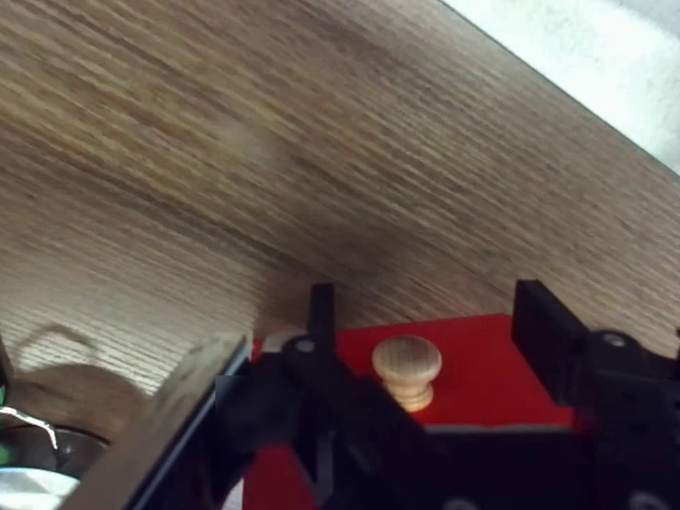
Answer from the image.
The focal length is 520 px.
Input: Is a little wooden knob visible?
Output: yes
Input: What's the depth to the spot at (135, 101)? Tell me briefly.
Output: Roughly 18.6 centimeters.
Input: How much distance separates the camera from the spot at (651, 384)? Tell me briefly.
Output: It's about 9.9 centimeters away.
